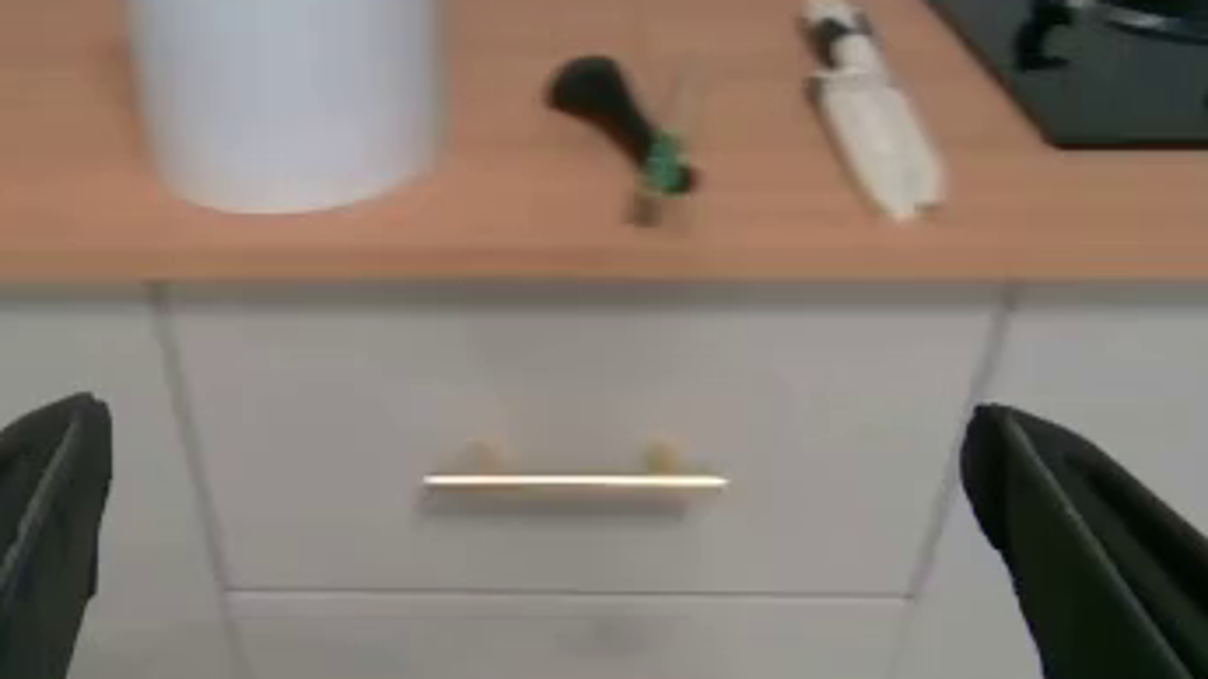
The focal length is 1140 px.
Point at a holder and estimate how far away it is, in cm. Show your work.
Position in the image: (271, 12)
Edge pixels: (132, 27), (440, 14)
Size in pixels = √((440 - 132)² + (27 - 14)²) = 308 px
Actual size ≈ 13.9 cm
Distance from the camera = focal length × actual size / size in pixels = 1140 × 13.9 / 308 = 51.4 cm
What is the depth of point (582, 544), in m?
0.662
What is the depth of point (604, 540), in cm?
65.9
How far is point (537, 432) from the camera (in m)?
0.603
